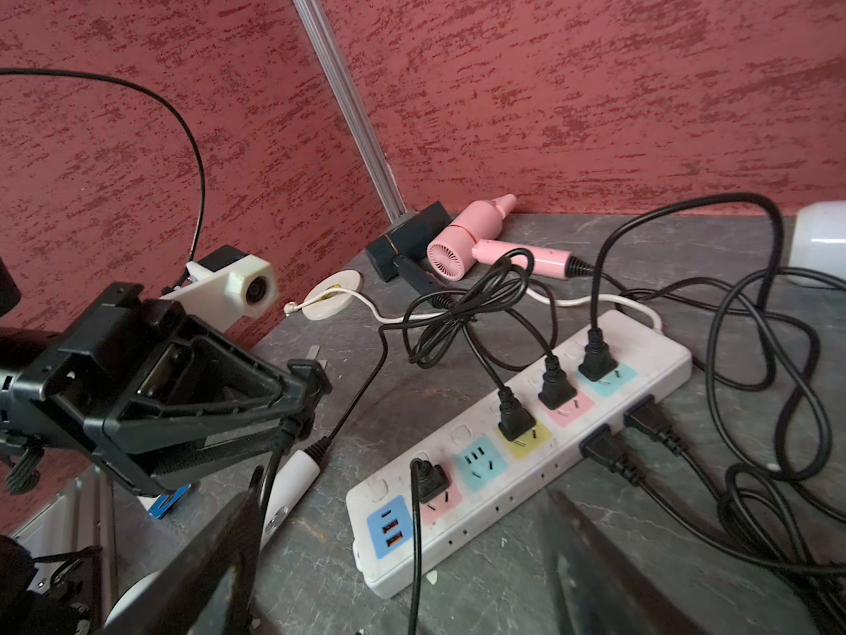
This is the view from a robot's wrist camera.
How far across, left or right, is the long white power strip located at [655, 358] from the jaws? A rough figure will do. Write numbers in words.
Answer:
Right: twenty-one centimetres.
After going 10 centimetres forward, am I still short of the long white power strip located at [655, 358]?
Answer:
Yes.
